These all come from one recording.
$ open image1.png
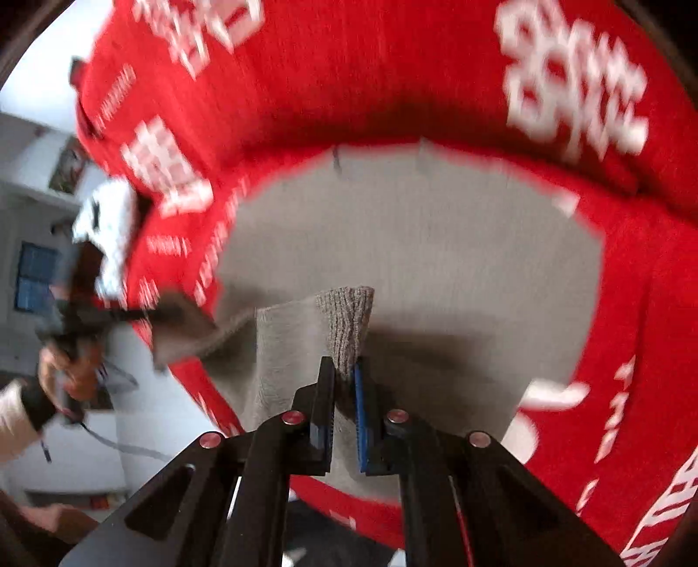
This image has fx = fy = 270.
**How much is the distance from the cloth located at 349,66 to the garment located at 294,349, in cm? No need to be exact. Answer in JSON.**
{"result_cm": 34}

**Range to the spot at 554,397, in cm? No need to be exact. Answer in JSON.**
{"result_cm": 18}

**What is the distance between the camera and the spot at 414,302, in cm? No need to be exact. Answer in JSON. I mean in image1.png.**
{"result_cm": 26}

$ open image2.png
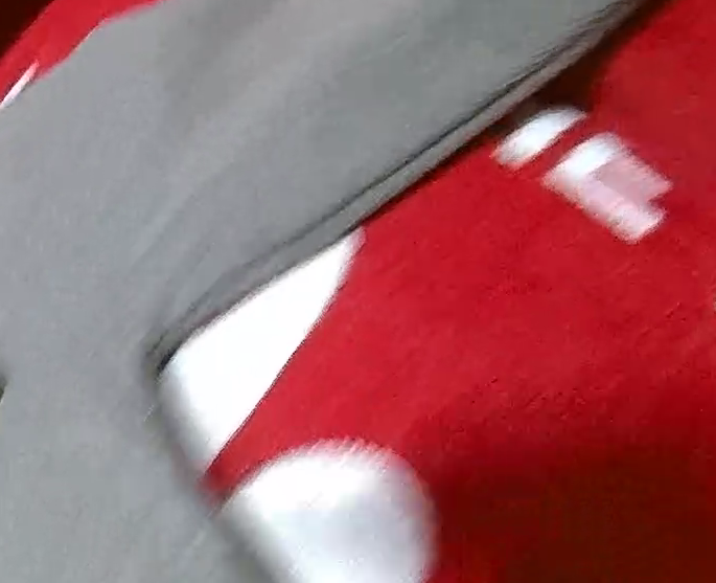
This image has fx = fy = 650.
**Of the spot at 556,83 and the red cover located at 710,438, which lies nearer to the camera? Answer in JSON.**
{"result": "red cover located at 710,438"}

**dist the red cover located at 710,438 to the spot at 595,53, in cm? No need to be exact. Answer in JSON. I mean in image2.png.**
{"result_cm": 10}

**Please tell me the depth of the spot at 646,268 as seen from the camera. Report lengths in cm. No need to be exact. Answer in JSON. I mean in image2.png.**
{"result_cm": 14}

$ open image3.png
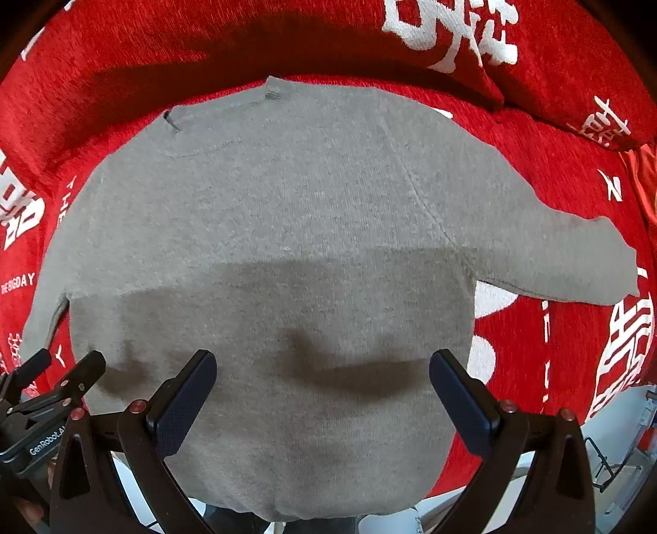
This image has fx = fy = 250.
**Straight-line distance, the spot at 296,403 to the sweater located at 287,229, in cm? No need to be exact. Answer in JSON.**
{"result_cm": 13}

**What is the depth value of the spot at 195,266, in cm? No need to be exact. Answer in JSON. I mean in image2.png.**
{"result_cm": 17}

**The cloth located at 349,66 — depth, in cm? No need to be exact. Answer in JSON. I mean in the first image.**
{"result_cm": 25}

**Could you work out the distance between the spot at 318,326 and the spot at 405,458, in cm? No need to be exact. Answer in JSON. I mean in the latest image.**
{"result_cm": 14}

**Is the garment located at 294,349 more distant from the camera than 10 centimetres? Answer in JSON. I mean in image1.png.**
{"result": true}

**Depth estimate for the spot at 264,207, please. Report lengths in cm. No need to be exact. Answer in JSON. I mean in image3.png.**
{"result_cm": 19}

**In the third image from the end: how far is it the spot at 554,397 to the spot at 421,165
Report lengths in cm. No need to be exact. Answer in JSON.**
{"result_cm": 30}

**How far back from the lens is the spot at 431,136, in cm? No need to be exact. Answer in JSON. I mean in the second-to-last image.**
{"result_cm": 16}

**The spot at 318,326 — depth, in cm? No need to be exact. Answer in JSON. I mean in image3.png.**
{"result_cm": 18}

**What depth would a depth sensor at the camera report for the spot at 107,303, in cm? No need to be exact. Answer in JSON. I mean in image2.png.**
{"result_cm": 19}

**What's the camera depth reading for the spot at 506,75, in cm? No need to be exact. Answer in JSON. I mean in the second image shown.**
{"result_cm": 16}

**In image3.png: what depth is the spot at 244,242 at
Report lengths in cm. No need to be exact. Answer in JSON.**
{"result_cm": 19}

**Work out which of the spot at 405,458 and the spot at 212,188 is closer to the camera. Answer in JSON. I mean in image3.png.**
{"result": "spot at 405,458"}

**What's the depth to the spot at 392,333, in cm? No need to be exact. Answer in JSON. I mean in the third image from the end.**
{"result_cm": 27}

